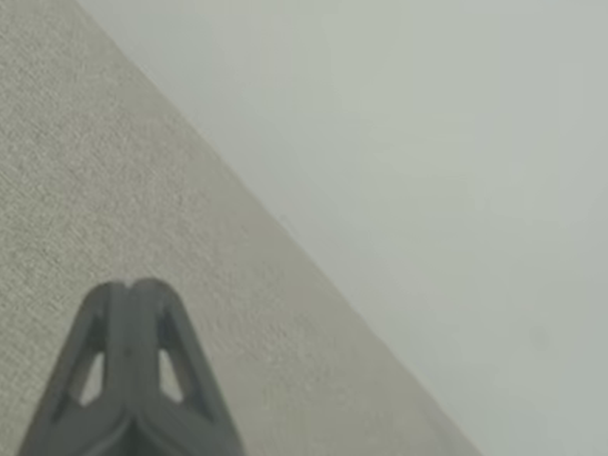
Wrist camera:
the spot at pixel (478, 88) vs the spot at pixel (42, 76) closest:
spot at pixel (42, 76)
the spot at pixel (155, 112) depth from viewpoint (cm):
39.3
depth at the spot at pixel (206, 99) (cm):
64.7
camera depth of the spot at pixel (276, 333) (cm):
37.5
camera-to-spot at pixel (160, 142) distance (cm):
38.0
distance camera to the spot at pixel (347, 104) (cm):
65.6
